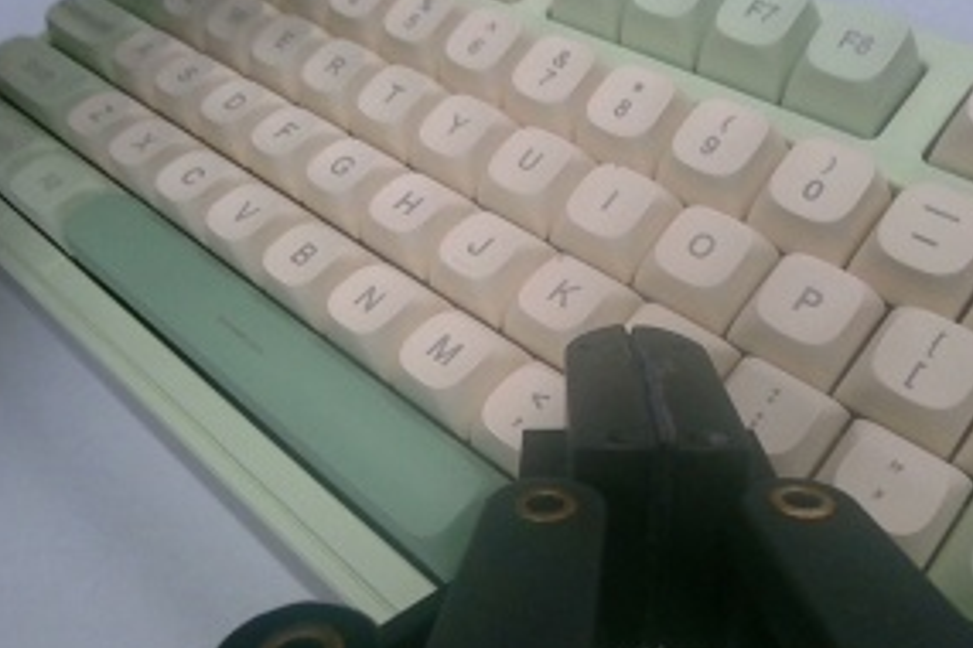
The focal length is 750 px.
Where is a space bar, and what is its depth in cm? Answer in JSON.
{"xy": [407, 475], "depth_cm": 11.3}
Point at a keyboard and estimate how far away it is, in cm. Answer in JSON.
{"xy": [322, 192], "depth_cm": 14.3}
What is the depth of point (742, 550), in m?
0.07
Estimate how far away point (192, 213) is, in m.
0.15
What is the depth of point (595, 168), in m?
0.13
